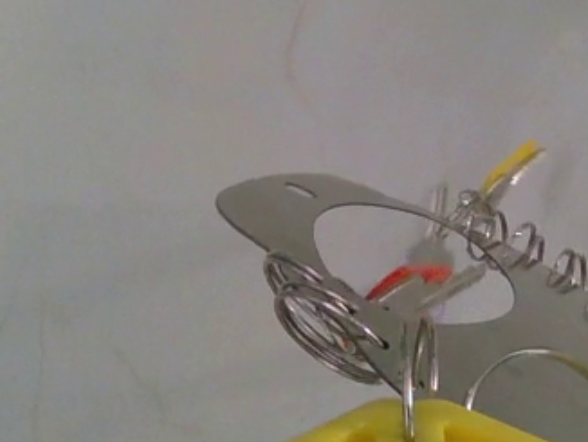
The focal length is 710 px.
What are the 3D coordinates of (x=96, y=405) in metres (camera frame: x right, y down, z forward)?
(-0.124, 0.117, 0.487)

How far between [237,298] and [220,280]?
0.015m

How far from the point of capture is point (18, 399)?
0.525 m

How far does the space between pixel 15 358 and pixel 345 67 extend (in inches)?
12.32

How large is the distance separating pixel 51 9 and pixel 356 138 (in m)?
0.252

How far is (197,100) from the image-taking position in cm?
43.9

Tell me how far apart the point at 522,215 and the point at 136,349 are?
0.850 feet

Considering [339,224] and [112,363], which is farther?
[112,363]

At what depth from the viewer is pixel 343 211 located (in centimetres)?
39.0

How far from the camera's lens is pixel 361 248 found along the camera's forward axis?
384 millimetres

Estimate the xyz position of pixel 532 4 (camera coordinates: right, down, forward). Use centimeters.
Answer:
(11.7, -10.7, 33.1)

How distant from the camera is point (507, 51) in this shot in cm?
33.8

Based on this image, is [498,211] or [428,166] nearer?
[498,211]

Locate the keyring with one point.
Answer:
(570, 322)

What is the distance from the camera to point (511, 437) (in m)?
0.077

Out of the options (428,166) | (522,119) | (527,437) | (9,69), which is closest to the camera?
(527,437)

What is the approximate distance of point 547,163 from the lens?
0.330 meters

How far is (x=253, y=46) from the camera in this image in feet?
1.369
